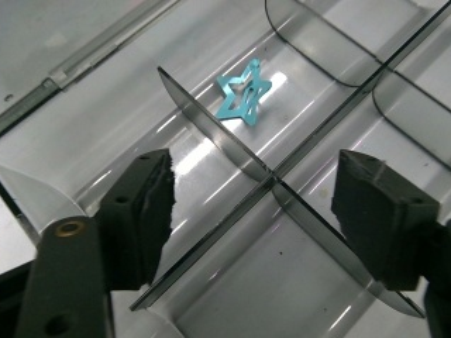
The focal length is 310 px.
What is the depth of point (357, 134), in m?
0.13
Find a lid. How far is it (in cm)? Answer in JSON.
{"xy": [17, 47], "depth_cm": 15.1}
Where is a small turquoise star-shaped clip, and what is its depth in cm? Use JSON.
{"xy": [258, 86], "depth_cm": 13.3}
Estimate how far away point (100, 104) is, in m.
0.14
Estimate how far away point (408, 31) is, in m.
0.14
